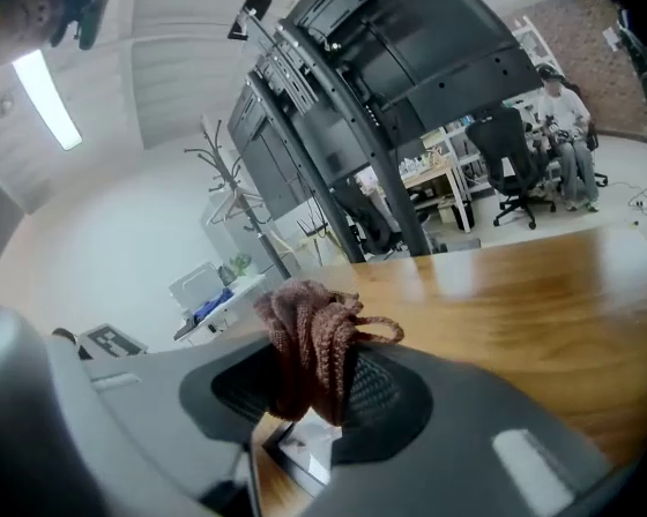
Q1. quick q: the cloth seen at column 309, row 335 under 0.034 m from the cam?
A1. no

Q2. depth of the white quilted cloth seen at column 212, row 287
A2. I don't see the white quilted cloth anywhere in the frame.

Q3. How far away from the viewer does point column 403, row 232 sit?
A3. 0.414 m

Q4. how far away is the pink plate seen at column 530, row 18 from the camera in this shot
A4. I don't see a pink plate.

